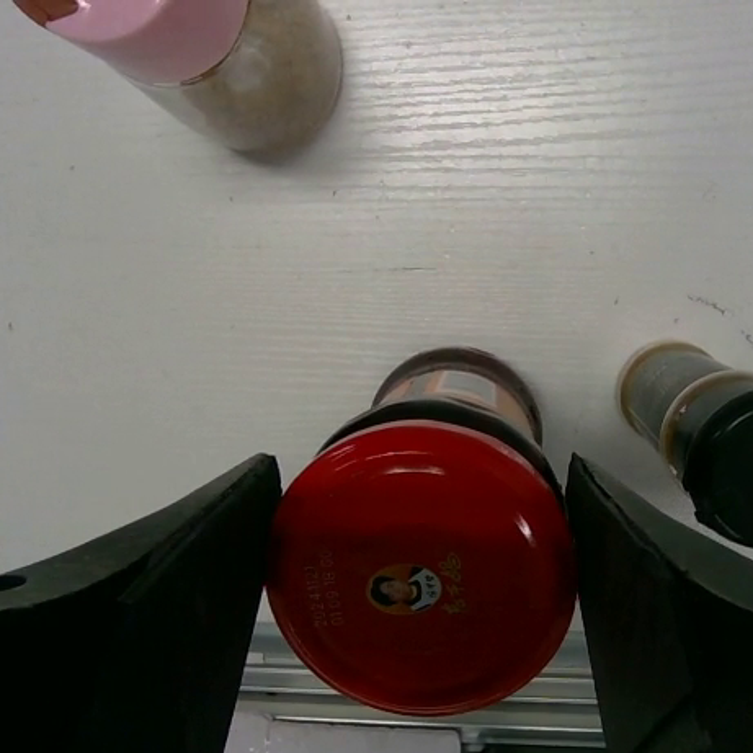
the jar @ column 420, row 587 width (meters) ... 0.060
